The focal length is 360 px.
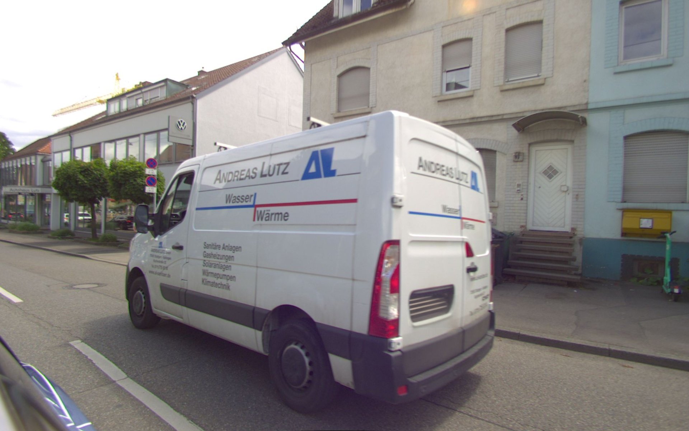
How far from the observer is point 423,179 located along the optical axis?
218 centimetres

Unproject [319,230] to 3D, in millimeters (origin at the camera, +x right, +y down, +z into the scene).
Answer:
(-144, 117, 2608)

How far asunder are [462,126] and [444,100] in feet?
0.73

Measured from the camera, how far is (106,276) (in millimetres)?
8971

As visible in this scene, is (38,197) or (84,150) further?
(38,197)

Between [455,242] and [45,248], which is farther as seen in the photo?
[45,248]

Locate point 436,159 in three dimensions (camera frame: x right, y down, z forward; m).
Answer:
(0.58, -0.32, 2.15)

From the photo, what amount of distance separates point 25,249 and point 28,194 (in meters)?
22.7

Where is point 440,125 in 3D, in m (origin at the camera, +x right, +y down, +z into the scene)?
(0.62, -0.52, 2.18)

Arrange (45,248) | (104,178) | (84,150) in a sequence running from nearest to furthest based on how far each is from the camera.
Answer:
(45,248), (104,178), (84,150)

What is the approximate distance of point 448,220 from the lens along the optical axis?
202 centimetres

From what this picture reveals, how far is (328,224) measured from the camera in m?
2.67

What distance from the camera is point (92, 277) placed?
28.8ft

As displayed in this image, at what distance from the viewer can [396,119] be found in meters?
2.38

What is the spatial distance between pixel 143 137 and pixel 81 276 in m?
14.4

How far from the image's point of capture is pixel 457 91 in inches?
84.7

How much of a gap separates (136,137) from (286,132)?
76.1 ft

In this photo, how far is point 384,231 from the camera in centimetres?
228

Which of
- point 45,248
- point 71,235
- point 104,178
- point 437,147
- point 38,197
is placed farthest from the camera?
point 38,197

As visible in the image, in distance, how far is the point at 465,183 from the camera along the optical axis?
6.65 feet

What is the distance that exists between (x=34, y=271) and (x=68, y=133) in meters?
23.4

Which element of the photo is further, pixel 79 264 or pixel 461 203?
pixel 79 264

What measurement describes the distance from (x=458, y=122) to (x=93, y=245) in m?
19.0
